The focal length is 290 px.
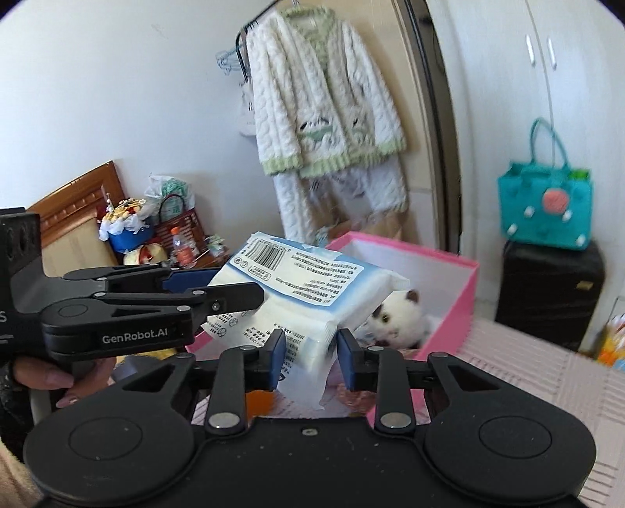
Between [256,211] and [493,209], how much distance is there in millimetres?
1126

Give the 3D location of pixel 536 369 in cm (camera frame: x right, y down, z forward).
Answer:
(27.1, 11.5, 25.5)

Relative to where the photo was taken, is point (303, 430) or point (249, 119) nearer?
point (303, 430)

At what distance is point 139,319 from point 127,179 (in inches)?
49.93

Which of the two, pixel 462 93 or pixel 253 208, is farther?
pixel 253 208

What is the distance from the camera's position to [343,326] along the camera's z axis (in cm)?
15.4

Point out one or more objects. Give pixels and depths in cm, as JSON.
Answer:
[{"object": "white plush cat", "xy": [394, 321], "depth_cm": 29.6}, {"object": "pink box", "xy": [449, 313], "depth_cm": 23.6}]

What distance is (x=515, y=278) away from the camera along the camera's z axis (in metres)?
0.688

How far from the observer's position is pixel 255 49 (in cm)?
70.9

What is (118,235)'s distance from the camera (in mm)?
947

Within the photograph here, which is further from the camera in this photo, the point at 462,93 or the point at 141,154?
the point at 141,154

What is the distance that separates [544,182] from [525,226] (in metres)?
0.143

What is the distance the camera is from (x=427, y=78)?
59.2 cm

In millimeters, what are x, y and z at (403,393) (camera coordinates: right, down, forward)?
(26, 34, 74)

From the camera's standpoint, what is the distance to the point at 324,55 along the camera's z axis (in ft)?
2.579

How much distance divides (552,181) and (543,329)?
445 mm

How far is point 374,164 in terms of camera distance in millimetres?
1014

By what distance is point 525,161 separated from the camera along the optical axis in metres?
0.674
